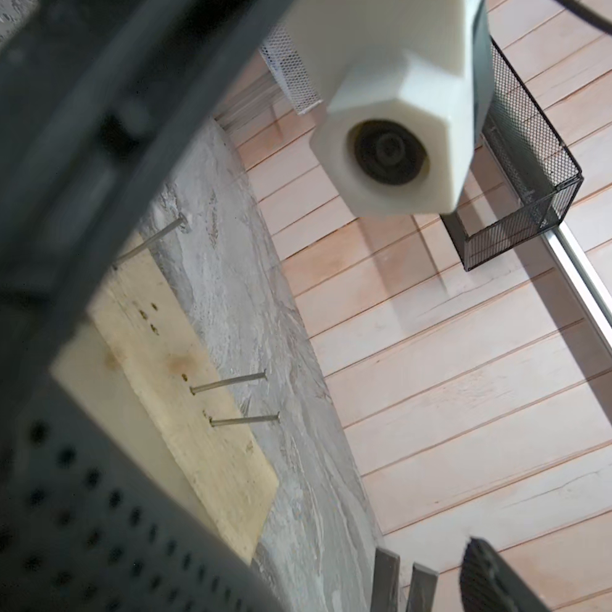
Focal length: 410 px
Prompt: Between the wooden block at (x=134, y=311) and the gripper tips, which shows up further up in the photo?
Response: the wooden block at (x=134, y=311)

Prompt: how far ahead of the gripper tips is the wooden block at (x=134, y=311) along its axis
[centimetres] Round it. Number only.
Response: 15

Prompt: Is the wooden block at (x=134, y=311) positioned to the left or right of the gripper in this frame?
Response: left

